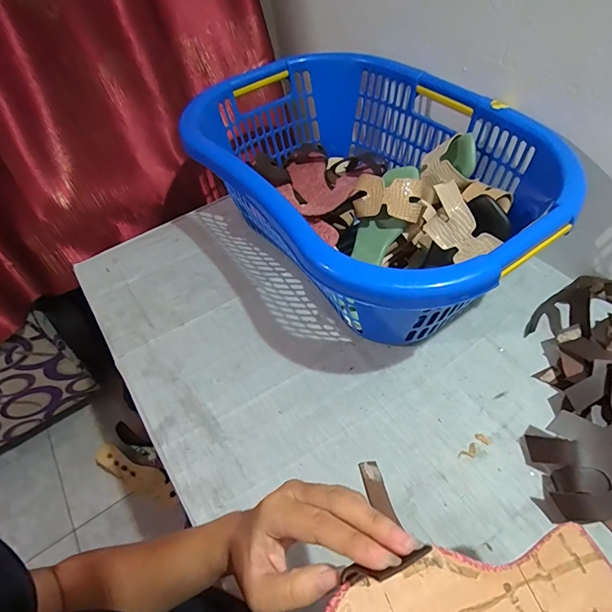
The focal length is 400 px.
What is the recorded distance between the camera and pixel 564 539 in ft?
0.959

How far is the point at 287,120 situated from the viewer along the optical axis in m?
0.827

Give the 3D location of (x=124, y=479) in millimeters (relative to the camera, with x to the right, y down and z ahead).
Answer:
(-561, 537, 1227)

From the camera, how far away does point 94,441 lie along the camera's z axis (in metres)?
1.308

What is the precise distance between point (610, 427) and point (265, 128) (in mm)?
751

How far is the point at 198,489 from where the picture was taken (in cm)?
49.4

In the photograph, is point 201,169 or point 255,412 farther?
point 201,169

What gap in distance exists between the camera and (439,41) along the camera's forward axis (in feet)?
3.202

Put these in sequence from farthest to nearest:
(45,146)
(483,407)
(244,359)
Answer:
1. (45,146)
2. (244,359)
3. (483,407)

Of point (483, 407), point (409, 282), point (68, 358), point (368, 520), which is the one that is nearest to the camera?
point (368, 520)

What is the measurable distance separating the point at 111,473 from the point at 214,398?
903 mm

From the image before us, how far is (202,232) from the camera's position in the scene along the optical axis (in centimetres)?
81.1

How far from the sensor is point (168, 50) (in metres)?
0.815

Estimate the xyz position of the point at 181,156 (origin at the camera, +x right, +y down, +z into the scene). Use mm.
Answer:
(-300, -360, 952)

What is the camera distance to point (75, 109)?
0.808 meters

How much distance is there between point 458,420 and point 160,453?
1.316ft

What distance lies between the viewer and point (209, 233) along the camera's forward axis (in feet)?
2.645

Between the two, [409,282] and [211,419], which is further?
[211,419]

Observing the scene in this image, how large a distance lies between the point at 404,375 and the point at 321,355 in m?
0.127

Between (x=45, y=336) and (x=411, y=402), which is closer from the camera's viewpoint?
(x=411, y=402)

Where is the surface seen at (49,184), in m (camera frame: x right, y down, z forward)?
(-0.528, -0.250, 0.814)

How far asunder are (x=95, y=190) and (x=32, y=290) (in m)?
0.334

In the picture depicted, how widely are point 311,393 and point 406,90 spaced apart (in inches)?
22.02
